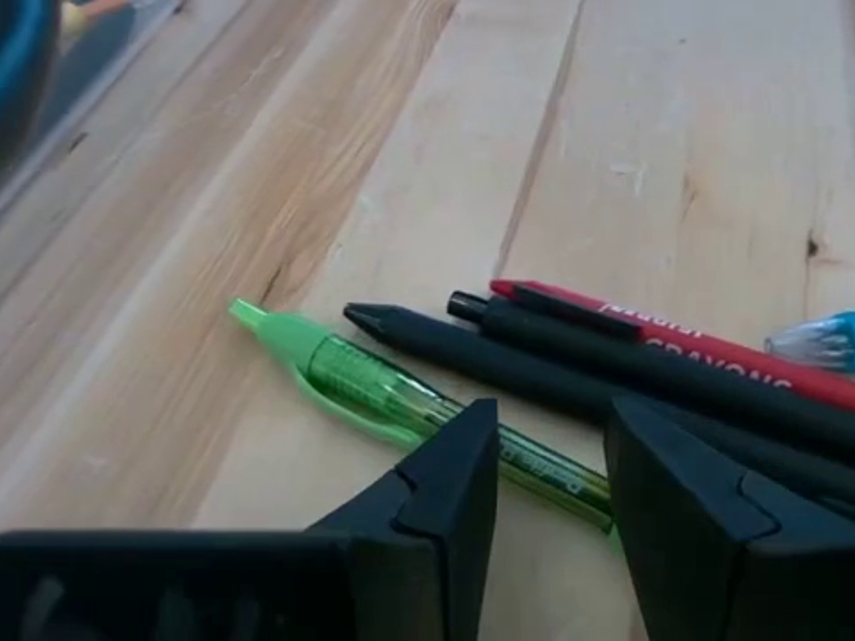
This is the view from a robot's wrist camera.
Q1. A person stands in front of the camera, facing it. Which of their hands, right or left, is nearer to the black pen near (643, 385)?
A1. left

Q2. If the arm must stay on the far side of the green pen near (394, 390) from the red crayon near (709, 348), which side of the green pen near (394, 390) should it be on, left or right?
A2. left

Q3. If the green pen near (394, 390) is dragged toward the black pen near (643, 385), which side of the green pen near (394, 390) trails, right or left?
A3. left

